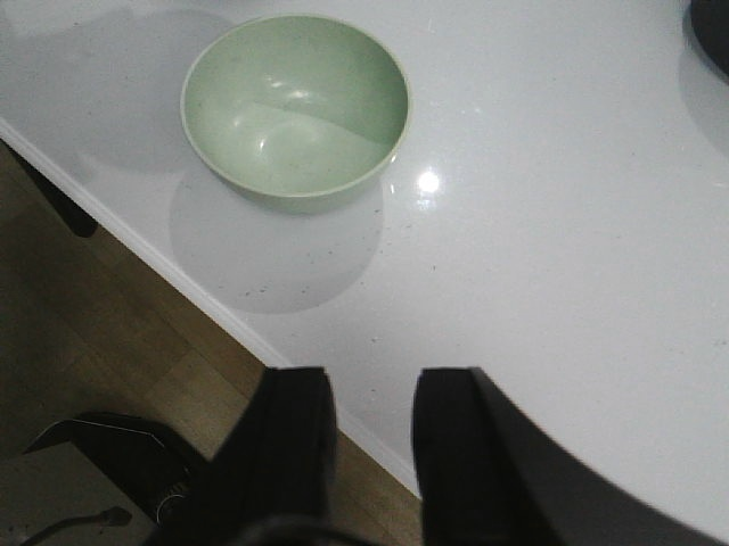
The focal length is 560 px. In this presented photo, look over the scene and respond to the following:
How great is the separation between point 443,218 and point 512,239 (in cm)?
4.6

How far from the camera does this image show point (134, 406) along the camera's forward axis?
1015 millimetres

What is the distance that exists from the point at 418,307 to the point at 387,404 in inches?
2.41

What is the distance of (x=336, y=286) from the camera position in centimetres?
34.4

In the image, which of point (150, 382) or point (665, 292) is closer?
point (665, 292)

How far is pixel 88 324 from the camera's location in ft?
3.52

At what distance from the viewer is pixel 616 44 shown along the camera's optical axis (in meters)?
0.44

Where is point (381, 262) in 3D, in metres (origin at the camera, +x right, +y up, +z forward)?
(0.013, -0.001, 0.352)

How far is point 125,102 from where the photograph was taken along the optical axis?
0.39 metres

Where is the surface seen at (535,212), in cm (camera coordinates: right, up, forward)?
(11.6, 3.2, 37.4)

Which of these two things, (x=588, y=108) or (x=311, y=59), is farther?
(x=588, y=108)

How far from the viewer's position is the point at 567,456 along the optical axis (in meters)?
0.08

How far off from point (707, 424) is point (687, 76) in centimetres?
26.4

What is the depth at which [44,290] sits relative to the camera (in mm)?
1095

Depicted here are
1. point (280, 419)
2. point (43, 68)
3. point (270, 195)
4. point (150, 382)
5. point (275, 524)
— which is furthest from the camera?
point (150, 382)

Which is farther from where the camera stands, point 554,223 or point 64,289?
point 64,289

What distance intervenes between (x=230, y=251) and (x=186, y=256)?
0.088 ft

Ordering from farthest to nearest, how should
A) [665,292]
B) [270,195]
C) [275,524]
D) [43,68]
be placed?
[43,68], [665,292], [270,195], [275,524]

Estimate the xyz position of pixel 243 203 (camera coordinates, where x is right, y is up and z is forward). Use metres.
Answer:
(-0.076, 0.037, 0.363)

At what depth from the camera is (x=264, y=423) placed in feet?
0.30

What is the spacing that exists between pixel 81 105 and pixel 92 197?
2.93 inches

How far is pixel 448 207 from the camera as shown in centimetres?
37.1

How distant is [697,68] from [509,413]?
17.78 inches
